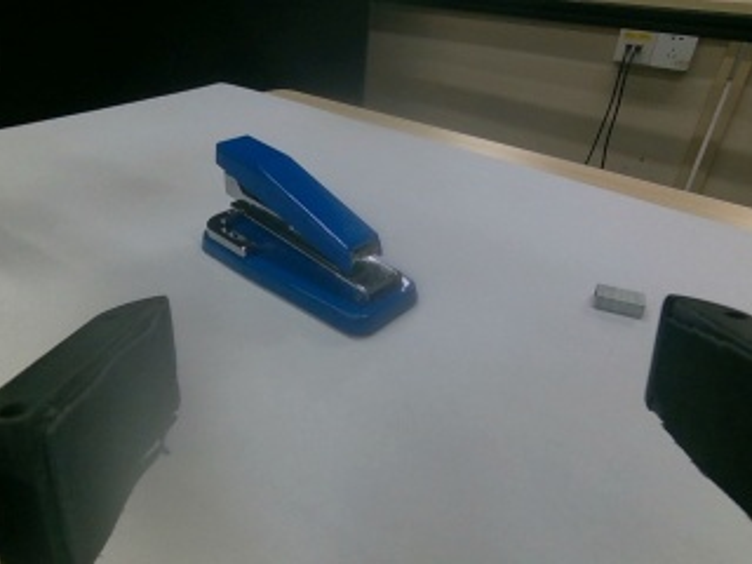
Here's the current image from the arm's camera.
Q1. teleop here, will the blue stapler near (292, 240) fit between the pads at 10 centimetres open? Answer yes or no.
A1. Yes.

